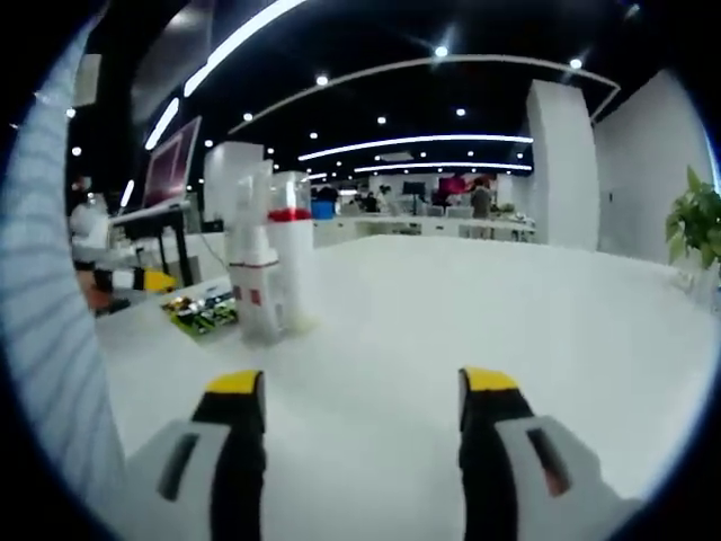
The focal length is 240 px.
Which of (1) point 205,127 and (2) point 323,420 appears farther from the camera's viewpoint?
(1) point 205,127

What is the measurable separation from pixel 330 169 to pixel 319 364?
208.12 inches

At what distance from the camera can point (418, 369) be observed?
185 mm

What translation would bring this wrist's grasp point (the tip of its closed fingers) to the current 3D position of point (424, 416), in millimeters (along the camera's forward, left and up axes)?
(5, -31, -42)

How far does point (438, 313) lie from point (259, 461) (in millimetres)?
264

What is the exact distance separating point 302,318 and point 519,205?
5.349 metres

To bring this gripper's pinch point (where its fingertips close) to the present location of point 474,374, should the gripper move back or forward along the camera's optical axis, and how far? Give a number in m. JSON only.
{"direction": "back", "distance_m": 0.038}

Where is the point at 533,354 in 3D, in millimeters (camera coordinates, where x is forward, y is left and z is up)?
(176, -168, -82)

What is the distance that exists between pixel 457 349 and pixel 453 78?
3166mm

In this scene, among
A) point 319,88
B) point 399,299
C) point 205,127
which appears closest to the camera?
point 399,299

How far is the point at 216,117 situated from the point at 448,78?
11.315ft

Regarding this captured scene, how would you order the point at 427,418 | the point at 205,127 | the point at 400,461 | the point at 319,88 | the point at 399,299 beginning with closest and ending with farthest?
the point at 400,461 < the point at 427,418 < the point at 399,299 < the point at 319,88 < the point at 205,127

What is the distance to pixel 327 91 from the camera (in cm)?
257.3

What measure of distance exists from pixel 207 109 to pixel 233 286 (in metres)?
3.907

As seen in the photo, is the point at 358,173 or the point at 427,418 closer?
the point at 427,418

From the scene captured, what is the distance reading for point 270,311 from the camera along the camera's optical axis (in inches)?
8.44

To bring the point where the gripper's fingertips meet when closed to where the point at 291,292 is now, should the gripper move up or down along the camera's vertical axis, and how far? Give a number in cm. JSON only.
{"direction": "up", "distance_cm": 3.3}

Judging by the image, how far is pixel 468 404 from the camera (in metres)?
0.075

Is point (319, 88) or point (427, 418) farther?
point (319, 88)

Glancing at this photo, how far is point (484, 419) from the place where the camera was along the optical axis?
62mm

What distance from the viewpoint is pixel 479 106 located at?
2540 millimetres

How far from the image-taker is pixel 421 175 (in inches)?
184.68

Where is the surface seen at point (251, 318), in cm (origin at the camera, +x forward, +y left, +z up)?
(22.4, 11.3, -5.0)

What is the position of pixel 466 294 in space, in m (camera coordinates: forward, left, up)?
(0.341, -0.163, -0.038)

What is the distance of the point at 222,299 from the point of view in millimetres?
332

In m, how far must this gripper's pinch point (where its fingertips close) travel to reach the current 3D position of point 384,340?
0.107

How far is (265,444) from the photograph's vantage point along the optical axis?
0.354ft
